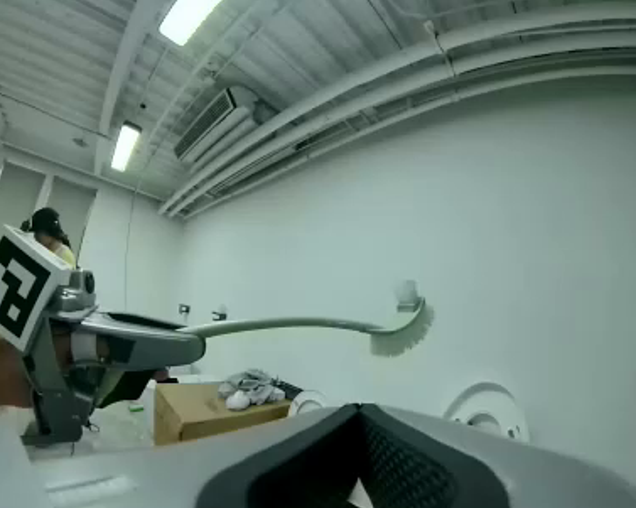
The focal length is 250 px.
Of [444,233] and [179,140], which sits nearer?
[444,233]

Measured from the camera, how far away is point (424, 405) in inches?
39.07

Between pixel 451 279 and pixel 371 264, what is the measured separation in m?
0.470

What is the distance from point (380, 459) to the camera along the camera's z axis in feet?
0.247

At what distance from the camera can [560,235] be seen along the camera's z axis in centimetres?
78.6

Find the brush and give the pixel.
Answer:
(299, 321)

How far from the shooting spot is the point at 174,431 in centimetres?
102.3

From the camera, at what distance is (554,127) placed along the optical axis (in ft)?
2.931

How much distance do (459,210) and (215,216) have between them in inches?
115.53

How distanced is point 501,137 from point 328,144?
3.979ft

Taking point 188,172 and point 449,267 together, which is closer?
point 449,267

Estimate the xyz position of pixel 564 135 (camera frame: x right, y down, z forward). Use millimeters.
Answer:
(1144, -618, 850)

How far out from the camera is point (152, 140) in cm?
260.7

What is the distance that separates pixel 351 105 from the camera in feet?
4.794

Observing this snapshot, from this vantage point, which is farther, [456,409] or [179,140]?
[179,140]

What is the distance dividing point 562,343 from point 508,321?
0.786 feet

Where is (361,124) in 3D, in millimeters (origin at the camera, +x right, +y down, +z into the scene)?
(285, -917, 1701)

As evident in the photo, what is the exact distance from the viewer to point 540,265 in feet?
2.683
